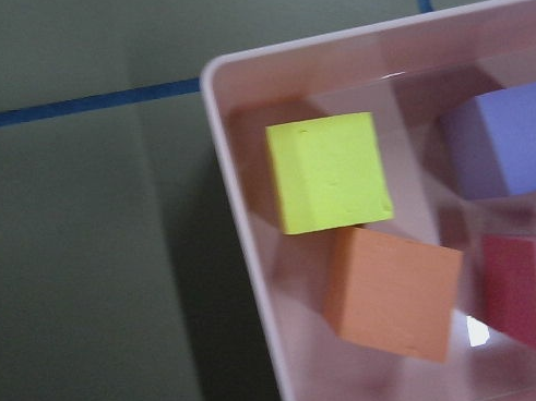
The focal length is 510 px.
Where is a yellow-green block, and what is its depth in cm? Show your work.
Position in the image: (325, 158)
Edge pixels: (320, 118), (338, 225)
Size in the image = sqrt((338 - 320)^2 + (225 - 118)^2) = 109 px
Real size ≈ 6.1 cm
Depth = focal length * real size / size in the image = 510 * 6.1 / 109 = 28.5 cm
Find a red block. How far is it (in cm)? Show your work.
Position in the image: (532, 270)
Edge pixels: (531, 237), (531, 345)
Size in the image = 345 - 237 = 108 px
Real size ≈ 6.1 cm
Depth = focal length * real size / size in the image = 510 * 6.1 / 108 = 28.8 cm
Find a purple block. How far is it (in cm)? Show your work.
Position in the image: (512, 137)
Edge pixels: (506, 88), (529, 191)
Size in the image = sqrt((529 - 506)^2 + (191 - 88)^2) = 106 px
Real size ≈ 6.1 cm
Depth = focal length * real size / size in the image = 510 * 6.1 / 106 = 29.3 cm
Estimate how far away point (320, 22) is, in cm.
36.3
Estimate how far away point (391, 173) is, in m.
0.347
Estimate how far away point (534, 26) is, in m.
0.310
